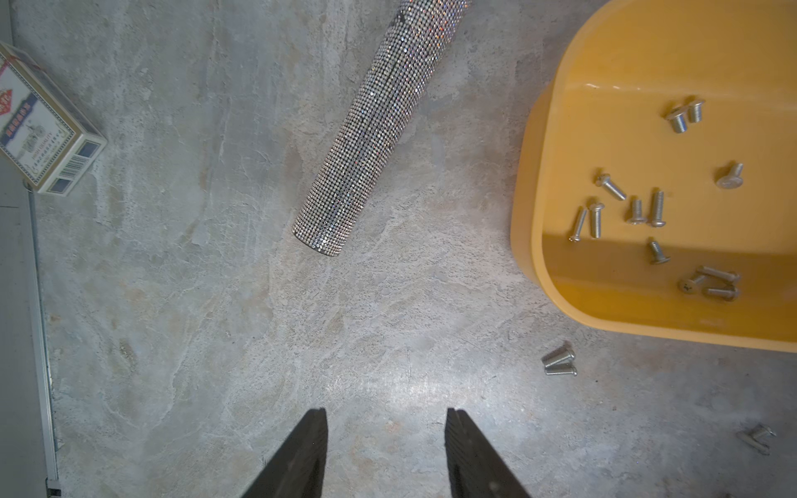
What horizontal-and-vertical displacement aligns the gripper with the glittery tube located at (375, 129) (mm)? Leave out the unit. Use signs: + is right and down.
Answer:
[-9, -77]
How far is the glittery tube located at (375, 129) from me, looking through this camera (mm)? Leave out the unit.
Answer:
177
